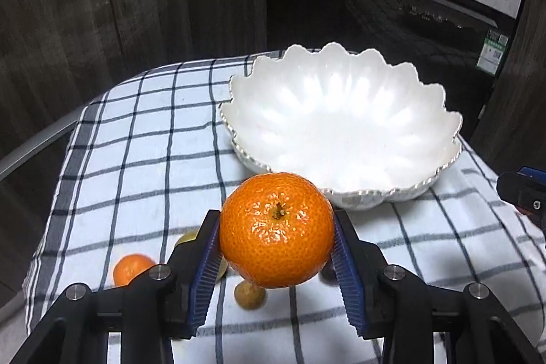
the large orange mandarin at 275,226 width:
4.0 centimetres.
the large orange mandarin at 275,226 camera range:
9.4 centimetres.
